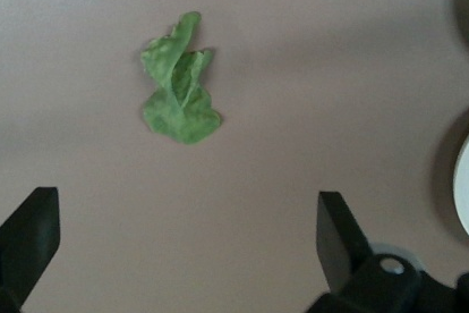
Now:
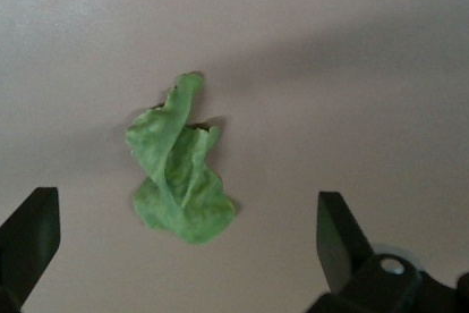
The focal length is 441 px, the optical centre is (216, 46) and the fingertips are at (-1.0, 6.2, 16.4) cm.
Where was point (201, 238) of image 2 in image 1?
[193, 137]
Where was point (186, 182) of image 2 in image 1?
[185, 89]
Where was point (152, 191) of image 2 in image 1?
[159, 98]
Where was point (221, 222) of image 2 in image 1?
[210, 125]
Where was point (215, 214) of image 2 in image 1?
[206, 119]
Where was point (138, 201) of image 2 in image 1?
[148, 108]
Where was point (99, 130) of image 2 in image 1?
[119, 54]
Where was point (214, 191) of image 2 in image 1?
[205, 104]
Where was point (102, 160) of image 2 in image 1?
[121, 77]
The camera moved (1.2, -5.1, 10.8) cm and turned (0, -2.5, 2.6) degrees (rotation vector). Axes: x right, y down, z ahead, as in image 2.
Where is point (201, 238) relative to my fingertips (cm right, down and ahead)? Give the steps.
Same point in image 1: (193, 137)
Lens distortion: small
Without the rotation = (193, 137) rotated by (0, 2.5, -2.6) degrees = (216, 137)
Disparity in y = 137 - 238 = -101 px
Pixels from centre = 137 - 46 = 91 px
Depth = (focal length * move down - pixels from centre * move ahead) / disparity = (441 * (-5.1) - 91 * 10.8) / (-101) = (-2249.1 - 982.8) / (-101) = -3231.9 / (-101) = 32.0 cm
Right of the camera = (x - centre x) * depth / focal length = (201 - 216) * 32.0 / 441 = -1.1 cm
Down from the camera = (y - centre y) * depth / focal length = (238 - 46) * 32.0 / 441 = 13.9 cm
From the fingertips = (right, down, depth) - fingertips = (-1.1, 13.9, 32.0) - (-1.0, 6.2, 16.4) = (-0.1, 7.7, 15.6) cm
Between the fingers? no
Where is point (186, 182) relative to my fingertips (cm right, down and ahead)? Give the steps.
Same point in image 1: (185, 89)
Lens distortion: small
Without the rotation = (185, 89) rotated by (0, 2.5, -2.6) degrees = (206, 90)
Disparity in y = 90 - 182 = -92 px
Pixels from centre = 90 - 46 = 44 px
Depth = (focal length * move down - pixels from centre * move ahead) / disparity = (441 * (-5.1) - 44 * 10.8) / (-92) = (-2249.1 - 475.2) / (-92) = -2724.3 / (-92) = 29.6 cm
Right of the camera = (x - centre x) * depth / focal length = (186 - 216) * 29.6 / 441 = -2.0 cm
Down from the camera = (y - centre y) * depth / focal length = (182 - 46) * 29.6 / 441 = 9.1 cm
From the fingertips = (right, down, depth) - fingertips = (-2.0, 9.1, 29.6) - (-1.0, 6.2, 16.4) = (-1.0, 2.9, 13.2) cm
Between the fingers? no
